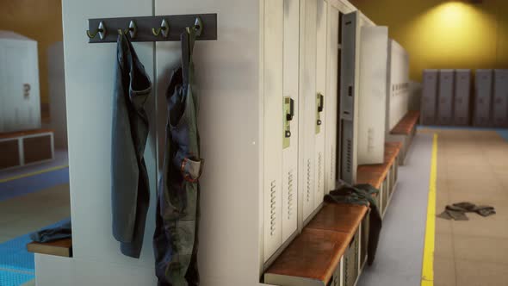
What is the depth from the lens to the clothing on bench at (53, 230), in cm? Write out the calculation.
Edges: (30, 237), (71, 228)
Physical size parallel to the image plane ≈ 27.5 cm
Size in pixels = sqrt((71 - 30)^2 + (237 - 228)^2) = 42 px
Focal length ≈ 510 px
Distance from the camera = focal length * physical size / size in pixels = 510 * 27.5 / 42 = 333.9 cm
